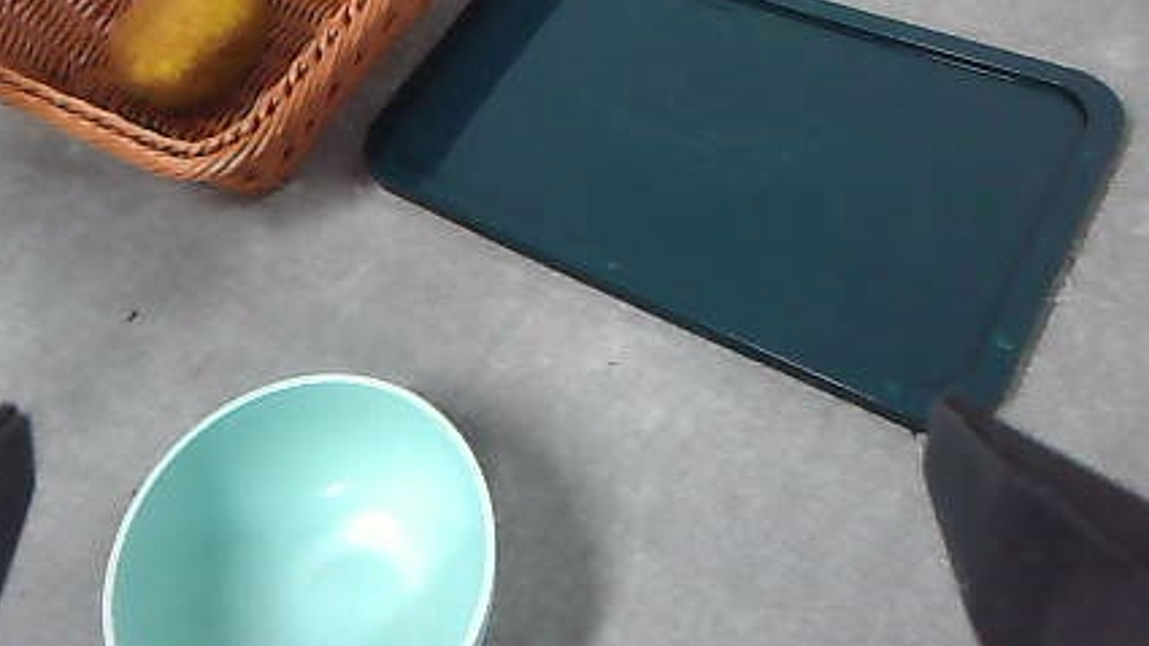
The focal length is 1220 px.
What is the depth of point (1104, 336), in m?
0.409
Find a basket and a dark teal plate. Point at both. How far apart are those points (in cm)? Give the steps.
Basket: at (20, 36), depth ≈ 55.9 cm
Dark teal plate: at (850, 193), depth ≈ 45.8 cm
Gap across the image ≈ 35.5 cm
Depth gap = 55.9 - 45.8 = 10.1 cm
Distance = √(gap across the image² + depth gap²) = √(35.5² + 10.1²) = 36.9 cm
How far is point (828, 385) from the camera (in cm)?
41.3
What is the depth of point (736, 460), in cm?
40.9
